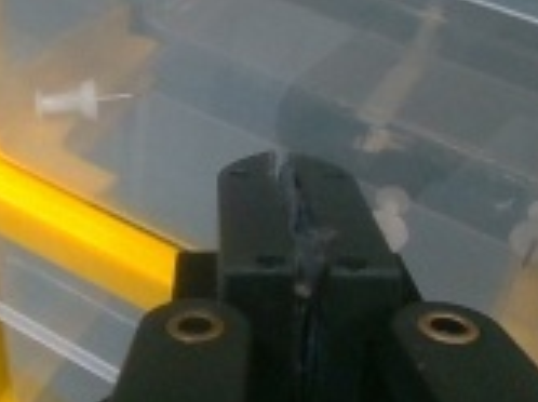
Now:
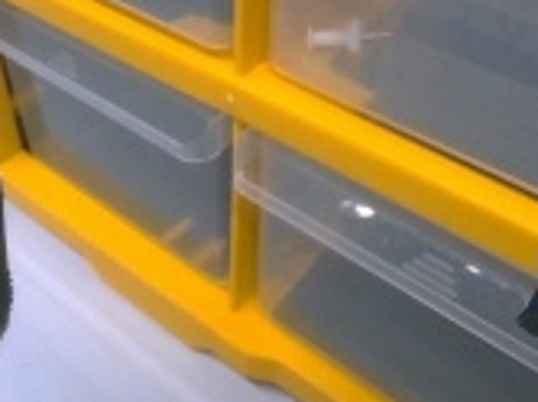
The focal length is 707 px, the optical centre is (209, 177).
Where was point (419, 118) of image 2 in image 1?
[158, 215]
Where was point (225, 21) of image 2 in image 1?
out of view
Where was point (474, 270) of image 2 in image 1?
hidden
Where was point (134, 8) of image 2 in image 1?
out of view
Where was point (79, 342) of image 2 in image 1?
out of view
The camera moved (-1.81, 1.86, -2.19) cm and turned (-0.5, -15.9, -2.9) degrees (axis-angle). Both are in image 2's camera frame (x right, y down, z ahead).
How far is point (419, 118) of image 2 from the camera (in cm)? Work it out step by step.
Match in image 1: (158, 215)
Lens distortion: small
With the camera's turn undone = (158, 215) rotated by (0.5, 15.9, 2.9) degrees = (354, 212)
Shift in y = 212 − 118 = 94 px
Pixels from centre = 212 − 177 = 35 px
Depth = (focal length × move down − pixels from centre × move ahead) / shift = (707 × 1.86 − 35 × (-2.19)) / 94 = (1315.02 − (-76.65)) / 94 = 1391.67 / 94 = 14.8 cm
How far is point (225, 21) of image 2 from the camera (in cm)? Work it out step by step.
Match in image 1: out of view, so can't triangulate
Depth by eye ≈ 16.8 cm
